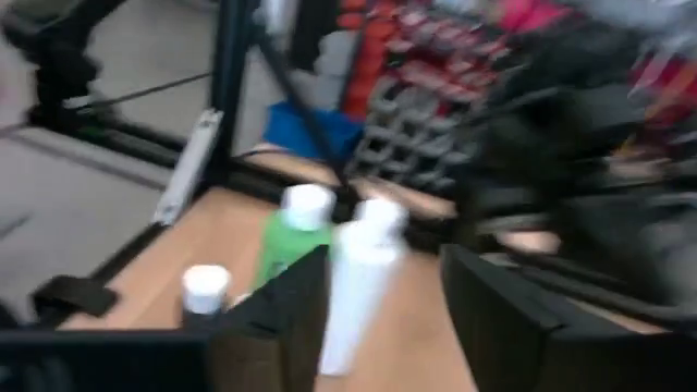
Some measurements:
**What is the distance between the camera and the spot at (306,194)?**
That's 23.4 cm.

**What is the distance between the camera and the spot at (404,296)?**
That's 41.6 cm.

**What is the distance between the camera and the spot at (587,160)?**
That's 25.5 cm.

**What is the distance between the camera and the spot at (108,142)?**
That's 50.4 cm.

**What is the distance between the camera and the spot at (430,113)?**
That's 196.0 cm.

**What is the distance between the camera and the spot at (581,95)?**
That's 24.7 cm.

